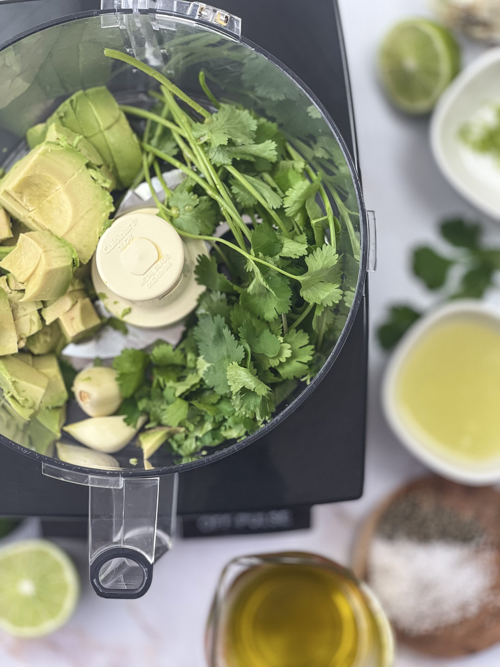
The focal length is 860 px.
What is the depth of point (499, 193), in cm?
51.9
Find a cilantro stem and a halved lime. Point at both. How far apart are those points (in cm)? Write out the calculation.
Cilantro stem: at (237, 249), depth ≈ 33.3 cm
Halved lime: at (418, 64), depth ≈ 47.8 cm
Difference across the image ≈ 15.4 cm
Depth difference = 47.8 - 33.3 = 14.5 cm
Straight-line distance = √(difference across the image² + depth difference²) = √(15.4² + 14.5²) = 21.2 cm
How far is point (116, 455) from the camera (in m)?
0.37
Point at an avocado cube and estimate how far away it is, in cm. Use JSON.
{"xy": [54, 381], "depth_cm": 36.6}
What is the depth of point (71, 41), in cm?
34.9
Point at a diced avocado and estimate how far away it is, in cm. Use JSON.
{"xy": [101, 130], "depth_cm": 35.9}
